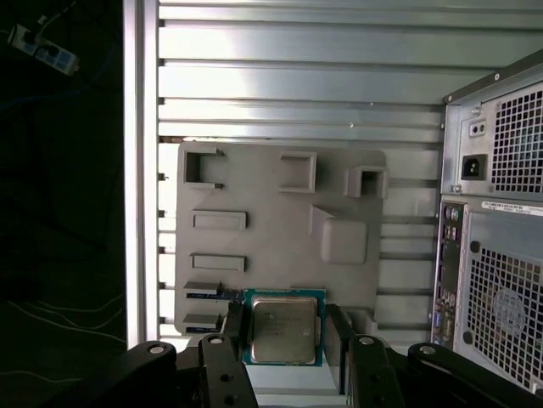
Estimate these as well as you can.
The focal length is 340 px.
nearer item, the grey holder tray seen at 272,221 vs the cpu seen at 282,329 = The cpu
camera depth of the point at 226,99 = 35.4 cm
the point at 131,328 z-depth = 37.5 cm
distance from the cpu seen at 282,329 to the grey holder tray seen at 272,221 = 20.6 cm
estimated 3D distance, the point at 284,263 to the point at 131,328 = 18.8 cm
distant one of the point at 120,201, the point at 284,263 = The point at 120,201
